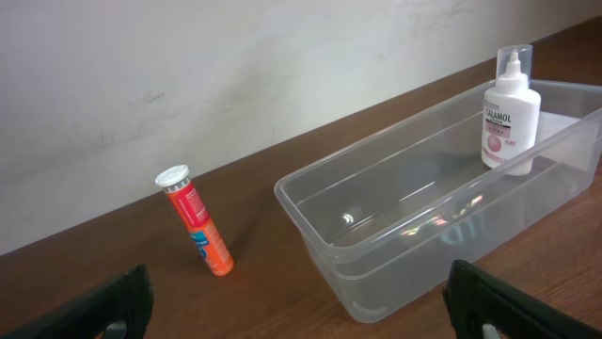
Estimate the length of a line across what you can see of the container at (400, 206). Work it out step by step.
Real size ≈ 15.2 cm
Edges: (422, 112), (497, 245)
Size in pixels = sqrt((497 - 422)^2 + (245 - 112)^2) = 153 px
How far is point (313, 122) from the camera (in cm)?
65.1
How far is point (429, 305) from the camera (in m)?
0.258
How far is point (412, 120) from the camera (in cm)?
33.4
